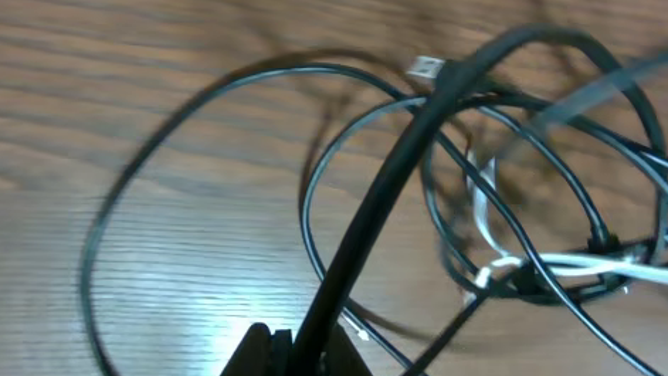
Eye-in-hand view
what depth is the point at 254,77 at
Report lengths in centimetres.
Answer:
21.9 cm
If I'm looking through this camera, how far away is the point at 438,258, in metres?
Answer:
0.265 m
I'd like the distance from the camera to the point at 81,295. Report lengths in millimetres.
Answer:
220 mm
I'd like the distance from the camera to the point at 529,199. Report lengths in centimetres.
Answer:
27.1 cm
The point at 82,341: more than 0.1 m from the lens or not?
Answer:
yes
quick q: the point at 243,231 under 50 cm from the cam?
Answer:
yes
